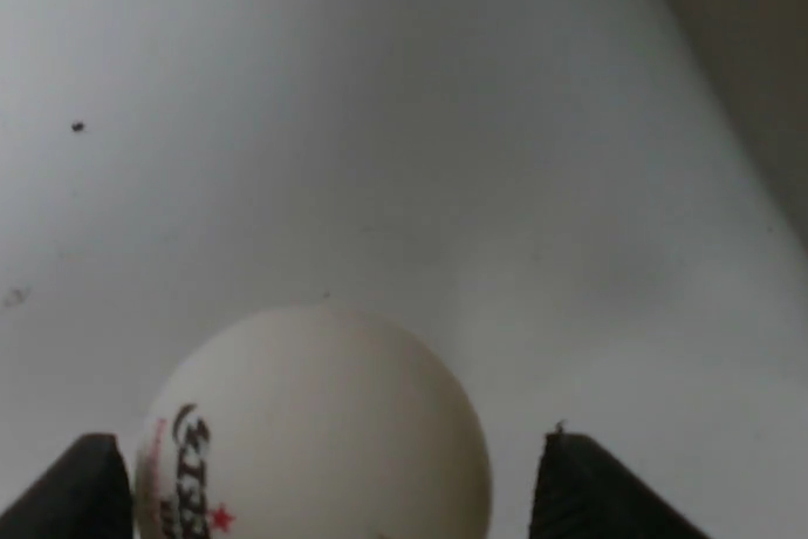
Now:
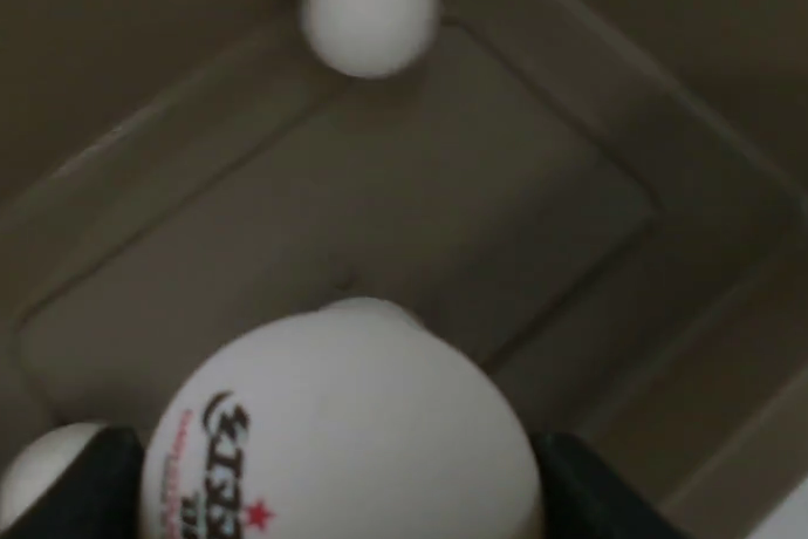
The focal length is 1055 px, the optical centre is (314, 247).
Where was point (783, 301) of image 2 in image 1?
out of view
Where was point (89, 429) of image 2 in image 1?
on the gripper
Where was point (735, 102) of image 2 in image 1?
out of view
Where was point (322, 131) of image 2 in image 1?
out of view
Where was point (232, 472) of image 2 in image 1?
moved
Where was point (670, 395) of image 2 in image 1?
out of view
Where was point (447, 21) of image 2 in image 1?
out of view
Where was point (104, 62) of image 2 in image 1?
out of view
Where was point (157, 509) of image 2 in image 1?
on the gripper
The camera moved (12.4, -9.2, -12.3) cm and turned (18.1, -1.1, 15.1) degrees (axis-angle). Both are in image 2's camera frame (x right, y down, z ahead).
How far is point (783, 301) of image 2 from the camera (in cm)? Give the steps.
Same point in image 1: out of view, so can't triangulate
Depth ≈ 29.5 cm
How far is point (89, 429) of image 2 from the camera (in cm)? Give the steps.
Same point in image 1: it moves with the camera, so can't triangulate
Depth ≈ 27.2 cm
